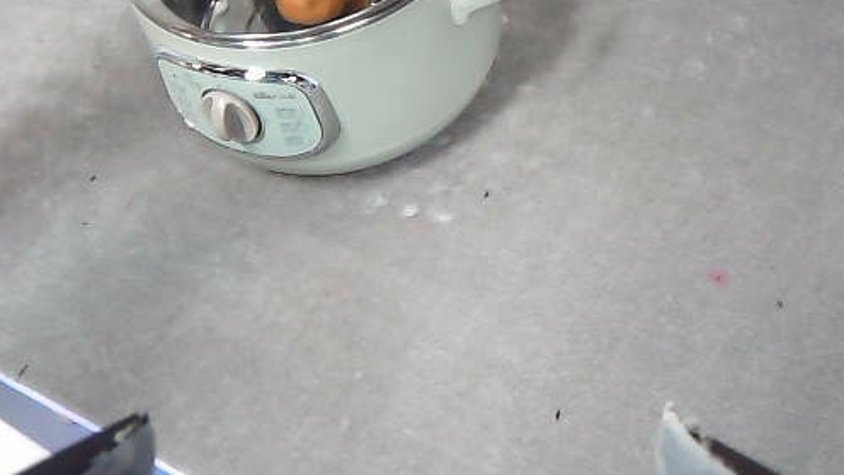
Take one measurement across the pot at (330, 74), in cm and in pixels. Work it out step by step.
Physical size ≈ 22.9 cm
Opposite edges: (142, 27), (501, 27)
Apparent size = 501 − 142 = 359 px
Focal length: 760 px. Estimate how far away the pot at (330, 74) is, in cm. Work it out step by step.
Depth = focal length × physical size ÷ apparent size = 760 × 22.9 ÷ 359 = 48.5 cm
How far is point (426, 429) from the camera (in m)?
0.447
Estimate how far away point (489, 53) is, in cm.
52.7
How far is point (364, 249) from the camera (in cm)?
51.6
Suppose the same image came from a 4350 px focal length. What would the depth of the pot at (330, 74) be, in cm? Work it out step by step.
Depth = focal length × physical size ÷ apparent size = 4350 × 22.9 ÷ 359 = 277.5 cm
